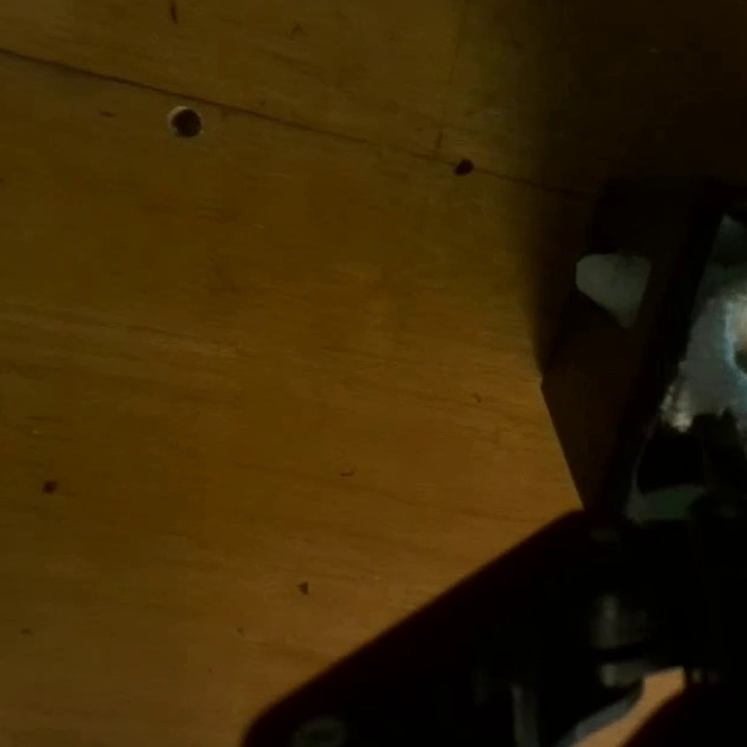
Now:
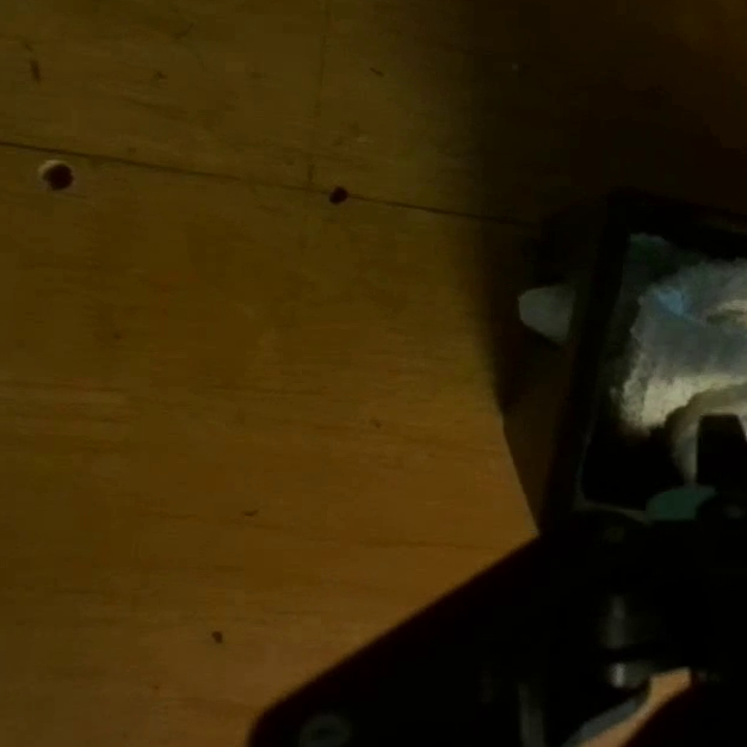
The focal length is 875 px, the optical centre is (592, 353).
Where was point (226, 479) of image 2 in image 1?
[326, 438]
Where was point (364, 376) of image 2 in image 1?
[470, 350]
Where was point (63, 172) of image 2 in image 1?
[192, 119]
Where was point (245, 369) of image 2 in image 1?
[354, 333]
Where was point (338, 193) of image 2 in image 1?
[463, 165]
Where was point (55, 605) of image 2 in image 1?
[152, 545]
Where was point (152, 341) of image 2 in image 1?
[266, 297]
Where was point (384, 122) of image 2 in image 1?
[517, 96]
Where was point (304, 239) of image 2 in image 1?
[425, 208]
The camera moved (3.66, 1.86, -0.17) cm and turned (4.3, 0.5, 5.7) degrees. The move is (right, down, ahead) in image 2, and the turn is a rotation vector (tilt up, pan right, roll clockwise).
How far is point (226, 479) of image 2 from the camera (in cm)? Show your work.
Same point in image 1: (326, 438)
Lens distortion: small
With the camera's turn undone = (326, 438) rotated by (-4.3, -0.5, -5.7) degrees = (328, 532)
Parallax in x = 328 - 226 = 102 px
Pixels from centre = 328 - 592 = -264 px
Depth = (focal length × move right - pixels from centre × move ahead) / parallax = (875 × 3.66 - (-264) × (-0.17)) / 102 = (3202.5 - 44.88) / 102 = 3157.62 / 102 = 31.0 cm
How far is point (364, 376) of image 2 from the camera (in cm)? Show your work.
Same point in image 1: (470, 350)
Lens distortion: small
With the camera's turn undone = (470, 350) rotated by (-4.3, -0.5, -5.7) degrees = (465, 428)
Parallax in x = 465 - 364 = 101 px
Pixels from centre = 465 - 592 = -127 px
Depth = (focal length × move right - pixels from centre × move ahead) / parallax = (875 × 3.66 - (-127) × (-0.17)) / 101 = (3202.5 - 21.59) / 101 = 3180.91 / 101 = 31.5 cm
